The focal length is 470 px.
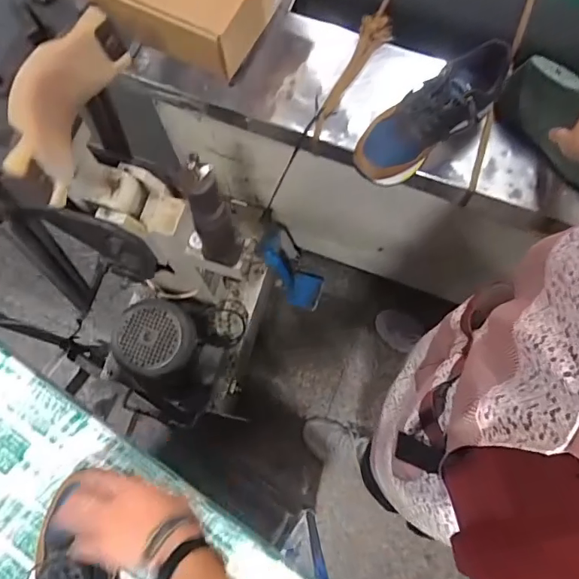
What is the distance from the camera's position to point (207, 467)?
4.219 ft

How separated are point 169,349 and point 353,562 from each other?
82.6 centimetres

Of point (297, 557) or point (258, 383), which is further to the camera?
point (258, 383)

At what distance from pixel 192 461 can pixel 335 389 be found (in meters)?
0.46

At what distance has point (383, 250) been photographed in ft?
4.22

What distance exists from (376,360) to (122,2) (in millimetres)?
1139

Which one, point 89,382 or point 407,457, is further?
point 89,382

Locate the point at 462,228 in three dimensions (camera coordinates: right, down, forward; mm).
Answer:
(370, -130, 1017)

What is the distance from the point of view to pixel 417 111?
28.48 inches

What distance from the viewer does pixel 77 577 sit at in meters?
0.56

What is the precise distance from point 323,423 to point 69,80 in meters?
1.14

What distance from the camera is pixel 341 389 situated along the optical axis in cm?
143.2

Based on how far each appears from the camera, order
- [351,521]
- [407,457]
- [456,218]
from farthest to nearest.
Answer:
[351,521] > [456,218] > [407,457]

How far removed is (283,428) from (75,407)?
2.629 ft

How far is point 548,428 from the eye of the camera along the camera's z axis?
260 millimetres

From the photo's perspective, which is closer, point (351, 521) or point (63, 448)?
point (63, 448)

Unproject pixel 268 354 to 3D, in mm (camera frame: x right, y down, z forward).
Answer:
(-64, 200, 1457)

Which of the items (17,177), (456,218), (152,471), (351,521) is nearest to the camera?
(17,177)

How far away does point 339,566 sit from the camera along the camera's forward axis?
130.1 centimetres

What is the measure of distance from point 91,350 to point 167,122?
761 mm

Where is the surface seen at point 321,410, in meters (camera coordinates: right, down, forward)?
(0.095, 0.359, 1.409)

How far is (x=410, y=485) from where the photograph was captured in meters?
0.55

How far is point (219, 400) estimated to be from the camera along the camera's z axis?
3.849 feet
